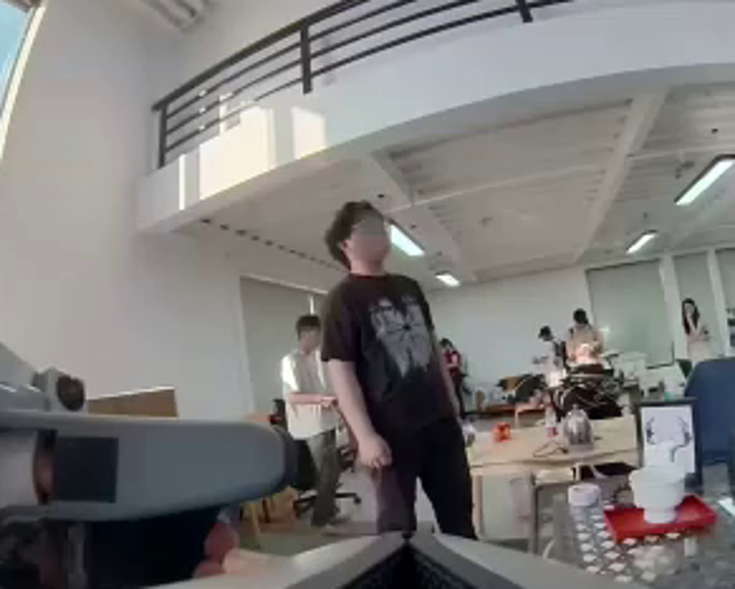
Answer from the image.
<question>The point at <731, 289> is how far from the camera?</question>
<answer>4.063 m</answer>
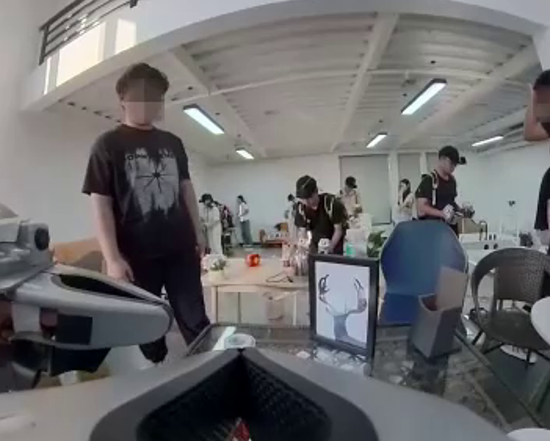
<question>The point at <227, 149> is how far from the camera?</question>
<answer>4.612 m</answer>
